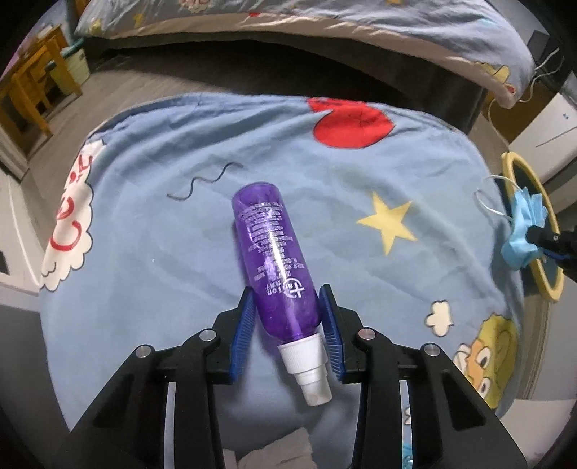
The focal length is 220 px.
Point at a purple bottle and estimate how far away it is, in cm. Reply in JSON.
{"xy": [274, 259], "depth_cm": 10.8}
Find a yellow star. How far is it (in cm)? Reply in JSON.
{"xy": [387, 220], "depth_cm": 16.0}
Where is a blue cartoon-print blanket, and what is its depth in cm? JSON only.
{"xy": [180, 252], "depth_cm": 13.4}
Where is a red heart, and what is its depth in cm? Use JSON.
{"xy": [351, 124], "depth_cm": 17.9}
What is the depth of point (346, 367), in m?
0.06
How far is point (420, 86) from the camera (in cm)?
33.5
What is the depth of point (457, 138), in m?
0.21
